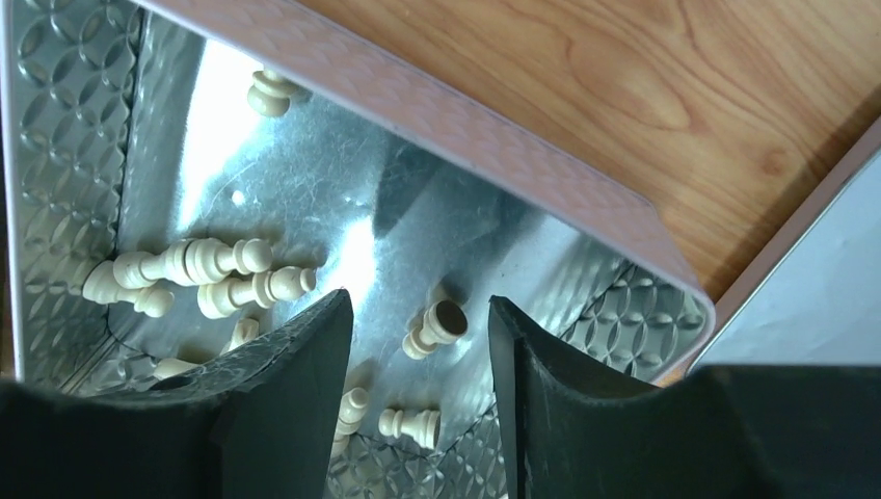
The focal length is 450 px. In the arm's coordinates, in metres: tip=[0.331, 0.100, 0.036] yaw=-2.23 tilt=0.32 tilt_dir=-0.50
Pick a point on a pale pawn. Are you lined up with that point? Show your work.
Pale pawn: at (151, 300)
Going straight down, the gripper lands at: (423, 266)
Error right in the picture ≈ -0.103 m
Error up in the picture ≈ -0.011 m
Picture right, in the arm's axes = (cos(yaw), sin(yaw)) = (cos(-2.23), sin(-2.23)) = (-0.612, -0.790)
Picture up, in the arm's axes = (-sin(yaw), cos(yaw)) = (0.790, -0.612)
Move = error right × picture right + error up × picture up = -0.103 × (-0.612, -0.790) + (-0.011) × (0.790, -0.612) = (0.054, 0.088) m
New position = tip + move = (0.331, 0.100) + (0.054, 0.088) = (0.385, 0.188) m
Distance to move = √(0.054² + 0.088²) = 0.103 m
Lined up (within 0.02 m)? 0.103 ≥ 0.02, so no
